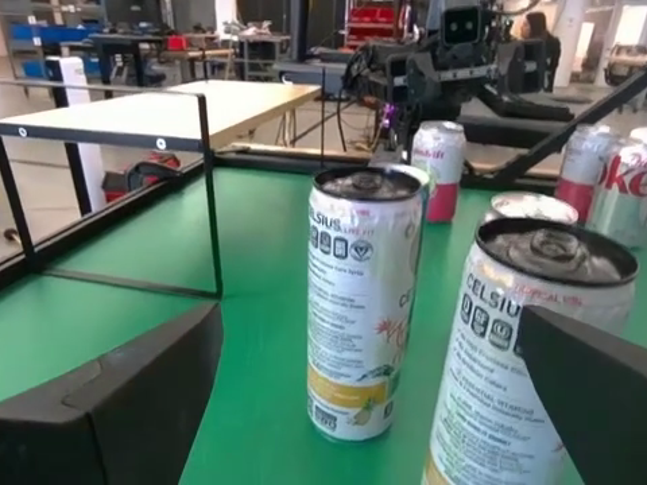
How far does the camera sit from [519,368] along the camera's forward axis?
14.7 cm

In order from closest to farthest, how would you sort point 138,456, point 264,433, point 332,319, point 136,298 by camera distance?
point 138,456 → point 332,319 → point 264,433 → point 136,298

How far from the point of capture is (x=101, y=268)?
44.7 centimetres

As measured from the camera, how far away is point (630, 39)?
3372 millimetres

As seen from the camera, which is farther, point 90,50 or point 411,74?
point 90,50

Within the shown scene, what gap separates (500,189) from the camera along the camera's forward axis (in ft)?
2.302

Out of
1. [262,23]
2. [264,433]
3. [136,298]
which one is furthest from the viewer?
[262,23]

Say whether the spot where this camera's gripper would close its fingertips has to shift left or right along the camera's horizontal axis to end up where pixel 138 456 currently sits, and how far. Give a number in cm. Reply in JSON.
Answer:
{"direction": "left", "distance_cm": 4.2}

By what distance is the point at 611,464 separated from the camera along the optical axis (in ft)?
0.250

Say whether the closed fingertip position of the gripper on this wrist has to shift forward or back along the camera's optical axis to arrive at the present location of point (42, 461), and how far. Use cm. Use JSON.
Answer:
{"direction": "back", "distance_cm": 6.0}

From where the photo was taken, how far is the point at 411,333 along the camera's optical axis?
36.3 cm

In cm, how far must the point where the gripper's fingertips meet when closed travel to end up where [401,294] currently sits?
11.2

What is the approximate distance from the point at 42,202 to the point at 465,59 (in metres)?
3.028

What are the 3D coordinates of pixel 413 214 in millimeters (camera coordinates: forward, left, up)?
(204, -42, 13)

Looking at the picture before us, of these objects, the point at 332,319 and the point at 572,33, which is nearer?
the point at 332,319

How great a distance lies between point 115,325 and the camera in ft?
1.184

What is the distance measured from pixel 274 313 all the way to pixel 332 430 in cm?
14.5

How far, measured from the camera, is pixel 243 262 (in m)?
0.468

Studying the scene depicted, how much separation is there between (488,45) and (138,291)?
1.585ft

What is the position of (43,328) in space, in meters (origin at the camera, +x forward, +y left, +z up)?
(0.352, 0.225, -0.069)

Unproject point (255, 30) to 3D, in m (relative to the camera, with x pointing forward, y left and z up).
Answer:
(4.177, 0.649, 2.025)

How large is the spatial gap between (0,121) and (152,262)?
0.584 ft

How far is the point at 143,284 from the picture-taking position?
0.417 metres

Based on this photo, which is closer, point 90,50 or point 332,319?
point 332,319

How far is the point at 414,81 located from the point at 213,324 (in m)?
0.505

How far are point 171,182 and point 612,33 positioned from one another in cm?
408.4

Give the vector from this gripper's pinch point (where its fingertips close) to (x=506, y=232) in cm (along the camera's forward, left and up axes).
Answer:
(5.6, -5.8, 2.4)
